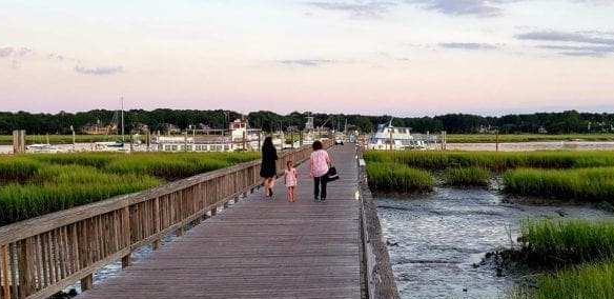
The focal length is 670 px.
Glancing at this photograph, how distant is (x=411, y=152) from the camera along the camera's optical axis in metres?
45.9

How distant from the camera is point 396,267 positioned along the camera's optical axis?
13.3 metres

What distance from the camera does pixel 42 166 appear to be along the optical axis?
30641mm

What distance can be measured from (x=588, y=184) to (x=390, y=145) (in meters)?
37.3

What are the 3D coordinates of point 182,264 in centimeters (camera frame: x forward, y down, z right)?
(902, 151, -161)

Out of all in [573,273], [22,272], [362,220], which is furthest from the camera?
[573,273]

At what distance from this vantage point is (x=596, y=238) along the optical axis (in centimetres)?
1296

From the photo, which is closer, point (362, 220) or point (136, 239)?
point (362, 220)

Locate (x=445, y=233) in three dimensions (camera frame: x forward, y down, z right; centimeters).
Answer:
(1796, 227, 375)

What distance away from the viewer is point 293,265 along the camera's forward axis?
28.5 ft

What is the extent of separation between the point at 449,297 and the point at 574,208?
537 inches

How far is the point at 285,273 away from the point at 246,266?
0.69 m

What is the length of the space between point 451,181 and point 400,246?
56.0ft

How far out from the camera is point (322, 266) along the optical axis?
856cm

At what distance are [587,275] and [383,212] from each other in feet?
46.0

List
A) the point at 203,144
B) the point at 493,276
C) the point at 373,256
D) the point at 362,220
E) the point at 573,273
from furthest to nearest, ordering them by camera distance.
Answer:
the point at 203,144 → the point at 493,276 → the point at 573,273 → the point at 362,220 → the point at 373,256

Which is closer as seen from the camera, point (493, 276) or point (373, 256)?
point (373, 256)

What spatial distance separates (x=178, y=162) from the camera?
117 feet

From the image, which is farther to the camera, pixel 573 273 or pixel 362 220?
pixel 573 273

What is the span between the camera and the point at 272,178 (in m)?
17.4

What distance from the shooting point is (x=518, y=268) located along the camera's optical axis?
42.0ft

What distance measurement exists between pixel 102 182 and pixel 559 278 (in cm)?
1863

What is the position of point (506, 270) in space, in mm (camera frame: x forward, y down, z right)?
(12757, 2345, 3876)
